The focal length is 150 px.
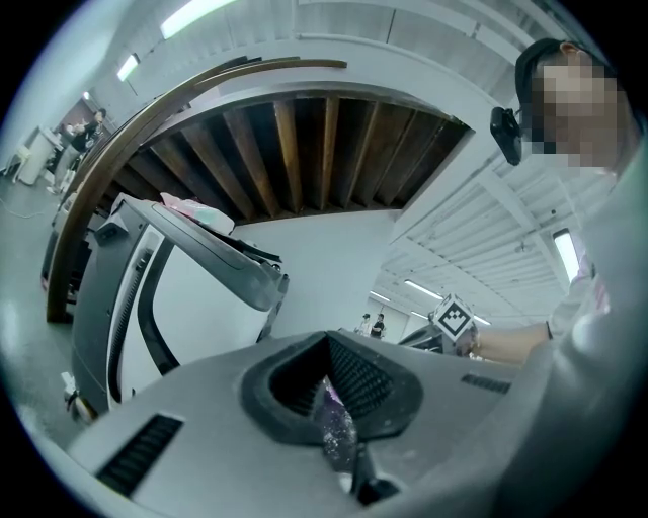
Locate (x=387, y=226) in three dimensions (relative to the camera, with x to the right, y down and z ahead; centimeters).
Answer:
(76.9, -37.9, 180.4)

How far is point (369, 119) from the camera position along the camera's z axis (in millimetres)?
731

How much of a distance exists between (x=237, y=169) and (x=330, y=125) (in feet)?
2.57

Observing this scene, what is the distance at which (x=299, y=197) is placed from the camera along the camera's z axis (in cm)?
150.7

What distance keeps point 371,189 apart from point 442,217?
1105mm

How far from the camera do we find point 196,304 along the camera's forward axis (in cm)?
27.8

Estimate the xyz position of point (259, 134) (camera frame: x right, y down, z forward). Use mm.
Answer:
(-430, -806, 798)

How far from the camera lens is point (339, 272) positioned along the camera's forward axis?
1623mm

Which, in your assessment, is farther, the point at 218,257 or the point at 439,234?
the point at 439,234

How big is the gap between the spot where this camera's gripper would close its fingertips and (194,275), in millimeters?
347

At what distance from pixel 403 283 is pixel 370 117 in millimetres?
4043

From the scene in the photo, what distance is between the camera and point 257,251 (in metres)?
0.54

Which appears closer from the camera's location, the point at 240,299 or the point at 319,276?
the point at 240,299

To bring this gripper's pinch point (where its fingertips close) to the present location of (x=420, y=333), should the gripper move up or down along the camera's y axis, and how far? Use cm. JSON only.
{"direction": "down", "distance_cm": 12.8}

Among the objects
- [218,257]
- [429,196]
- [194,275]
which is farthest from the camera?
[429,196]

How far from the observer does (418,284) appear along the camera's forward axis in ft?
11.85

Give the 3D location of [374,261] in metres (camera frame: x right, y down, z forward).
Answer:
(0.557, 0.058, 1.700)

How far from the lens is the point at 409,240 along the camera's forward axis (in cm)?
248.8

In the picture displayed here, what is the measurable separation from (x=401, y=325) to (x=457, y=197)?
17.204ft

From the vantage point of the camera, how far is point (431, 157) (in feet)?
3.54

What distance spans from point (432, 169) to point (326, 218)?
123.6cm

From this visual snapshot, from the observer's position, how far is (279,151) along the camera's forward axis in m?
0.89

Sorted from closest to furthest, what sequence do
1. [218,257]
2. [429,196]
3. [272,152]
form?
[218,257], [272,152], [429,196]

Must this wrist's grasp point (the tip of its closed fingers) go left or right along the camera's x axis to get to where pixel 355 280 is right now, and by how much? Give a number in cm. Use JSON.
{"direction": "right", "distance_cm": 32.3}

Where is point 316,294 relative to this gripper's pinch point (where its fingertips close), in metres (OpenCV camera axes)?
(-0.100, 0.345, 1.437)

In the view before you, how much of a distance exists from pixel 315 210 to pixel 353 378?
1.76 m

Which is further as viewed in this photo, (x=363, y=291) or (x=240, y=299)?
(x=363, y=291)
